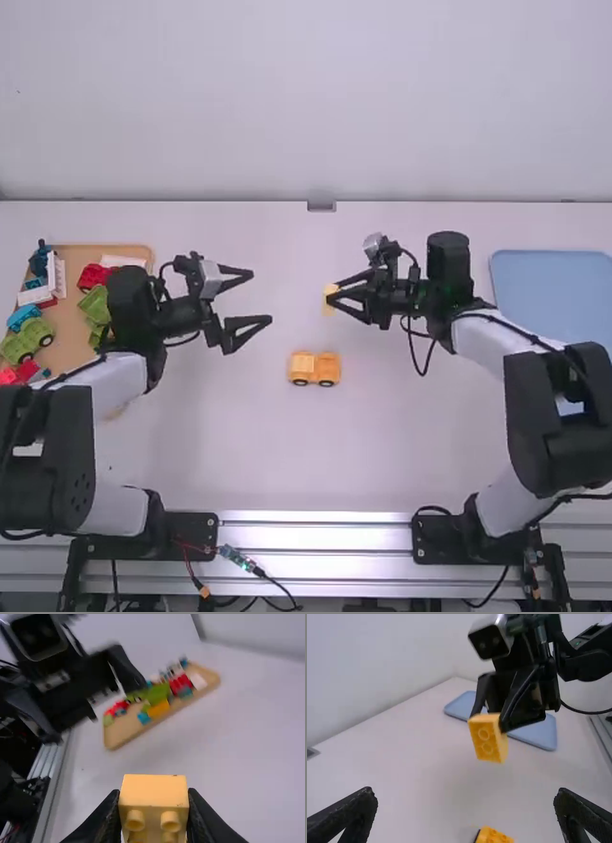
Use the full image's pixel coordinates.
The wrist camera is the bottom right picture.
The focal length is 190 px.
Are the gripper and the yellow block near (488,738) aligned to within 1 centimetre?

Nope.

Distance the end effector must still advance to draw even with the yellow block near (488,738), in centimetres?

8.7

